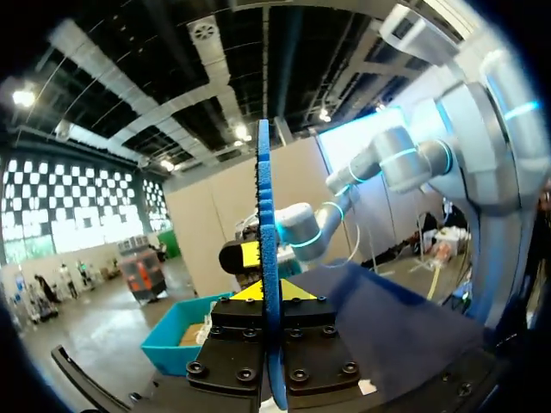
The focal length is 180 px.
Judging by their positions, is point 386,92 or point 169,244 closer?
point 386,92

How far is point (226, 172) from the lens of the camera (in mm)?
2377

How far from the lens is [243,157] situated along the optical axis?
7742 mm

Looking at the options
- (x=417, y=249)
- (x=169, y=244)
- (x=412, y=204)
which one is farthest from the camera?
(x=169, y=244)

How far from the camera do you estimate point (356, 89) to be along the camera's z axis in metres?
5.32

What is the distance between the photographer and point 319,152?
6.995 feet

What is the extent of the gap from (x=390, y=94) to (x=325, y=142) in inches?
234.70

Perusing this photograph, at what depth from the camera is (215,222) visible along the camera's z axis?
2.45 metres

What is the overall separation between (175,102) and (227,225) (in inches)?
171.44

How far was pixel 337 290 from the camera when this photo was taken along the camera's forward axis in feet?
2.36

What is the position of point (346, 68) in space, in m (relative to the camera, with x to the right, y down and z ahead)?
(2.324, -4.558, 4.139)

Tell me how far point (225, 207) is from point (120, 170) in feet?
22.81

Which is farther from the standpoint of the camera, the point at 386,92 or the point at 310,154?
the point at 386,92

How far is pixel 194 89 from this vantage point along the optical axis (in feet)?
12.71

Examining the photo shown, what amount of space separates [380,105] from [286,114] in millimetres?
4001

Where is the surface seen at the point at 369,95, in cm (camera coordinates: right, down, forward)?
(352.6, -422.7, 502.0)

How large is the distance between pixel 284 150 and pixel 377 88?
560.5 centimetres

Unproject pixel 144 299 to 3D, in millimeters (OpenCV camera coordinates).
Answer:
(-2984, 2051, 3029)

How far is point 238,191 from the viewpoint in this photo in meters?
2.37

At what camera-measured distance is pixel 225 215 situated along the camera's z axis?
2.42 meters

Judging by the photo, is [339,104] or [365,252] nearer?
[365,252]

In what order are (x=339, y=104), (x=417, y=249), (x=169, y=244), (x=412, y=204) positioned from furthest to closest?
(x=169, y=244)
(x=339, y=104)
(x=412, y=204)
(x=417, y=249)

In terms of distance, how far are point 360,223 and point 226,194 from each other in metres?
1.83
